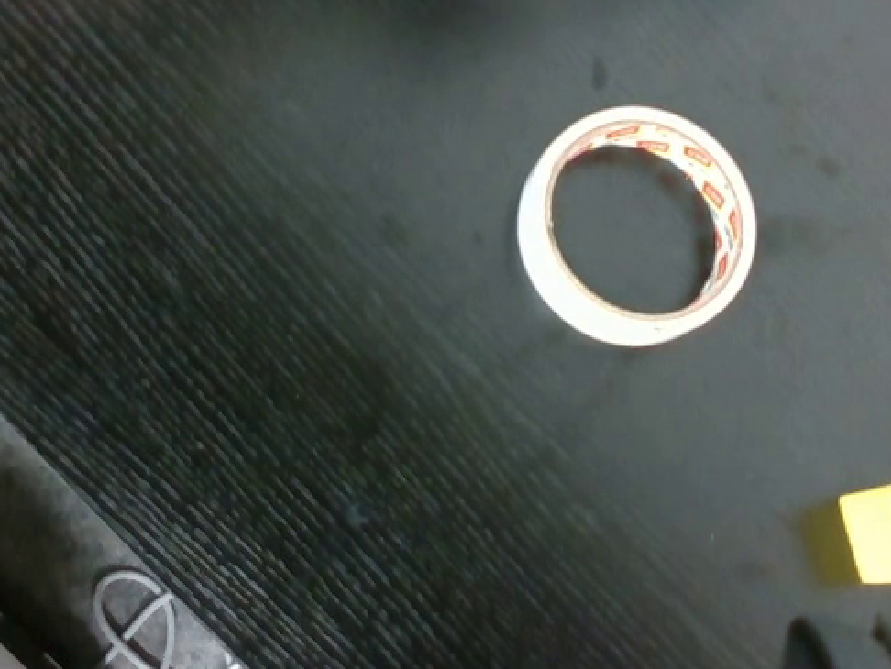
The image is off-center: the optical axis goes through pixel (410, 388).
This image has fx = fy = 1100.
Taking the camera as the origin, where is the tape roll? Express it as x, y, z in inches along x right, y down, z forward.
3.9, -4.2, 18.2
